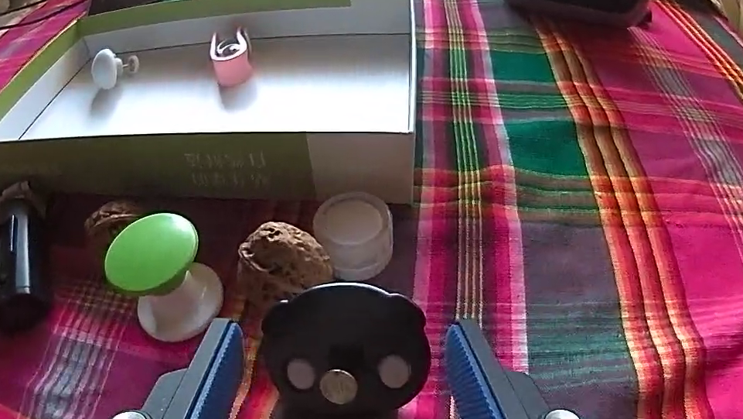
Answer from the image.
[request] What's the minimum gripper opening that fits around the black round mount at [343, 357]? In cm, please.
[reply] approximately 4.5 cm
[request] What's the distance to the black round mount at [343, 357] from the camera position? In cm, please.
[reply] approximately 12.3 cm
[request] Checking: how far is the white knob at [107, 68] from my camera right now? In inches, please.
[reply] approximately 10.3 in
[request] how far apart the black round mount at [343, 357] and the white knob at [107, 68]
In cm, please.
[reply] approximately 23.7 cm
